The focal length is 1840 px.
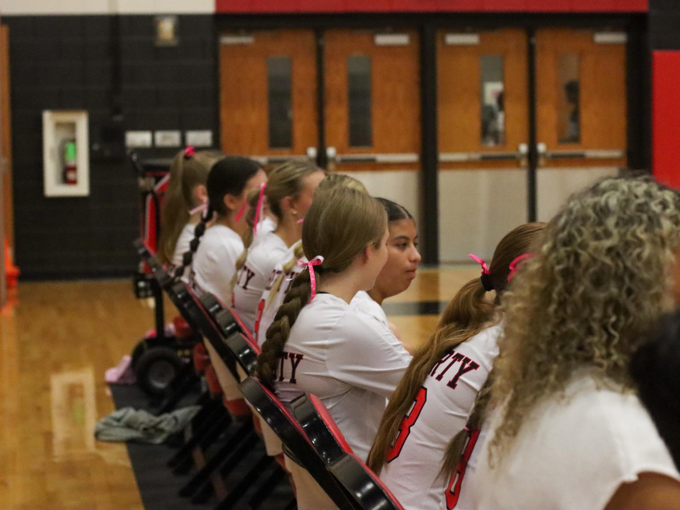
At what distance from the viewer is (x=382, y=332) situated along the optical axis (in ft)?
13.0

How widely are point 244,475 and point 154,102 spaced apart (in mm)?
9933

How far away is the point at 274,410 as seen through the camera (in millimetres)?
3077

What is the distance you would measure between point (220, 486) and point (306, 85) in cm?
1054

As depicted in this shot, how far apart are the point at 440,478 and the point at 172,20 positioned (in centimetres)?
1329

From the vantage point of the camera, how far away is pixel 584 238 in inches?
84.0

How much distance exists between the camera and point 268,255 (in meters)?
6.29

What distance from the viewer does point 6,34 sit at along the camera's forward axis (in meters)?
16.0

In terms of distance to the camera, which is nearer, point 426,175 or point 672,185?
point 672,185

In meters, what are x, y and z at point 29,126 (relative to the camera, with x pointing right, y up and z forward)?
(-2.72, 1.12, 16.13)

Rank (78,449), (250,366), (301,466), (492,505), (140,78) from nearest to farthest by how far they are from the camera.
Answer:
(492,505) < (301,466) < (250,366) < (78,449) < (140,78)

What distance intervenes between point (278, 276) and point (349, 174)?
11.4m

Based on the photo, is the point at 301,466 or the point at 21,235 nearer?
the point at 301,466

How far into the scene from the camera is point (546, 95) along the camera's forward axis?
674 inches

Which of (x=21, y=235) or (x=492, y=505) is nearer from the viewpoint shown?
(x=492, y=505)

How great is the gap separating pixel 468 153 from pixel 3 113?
424 cm

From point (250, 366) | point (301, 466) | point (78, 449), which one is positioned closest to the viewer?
point (301, 466)

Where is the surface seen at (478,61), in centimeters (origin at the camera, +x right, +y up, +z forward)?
(127, 178, 1694)

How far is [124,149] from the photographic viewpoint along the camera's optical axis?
53.0ft

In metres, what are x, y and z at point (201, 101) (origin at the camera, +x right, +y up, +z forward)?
(-1.23, 1.36, 16.29)

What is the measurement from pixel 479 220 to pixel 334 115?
1673 millimetres

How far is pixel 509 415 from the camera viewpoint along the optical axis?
2207 mm

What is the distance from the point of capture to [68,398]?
884 cm
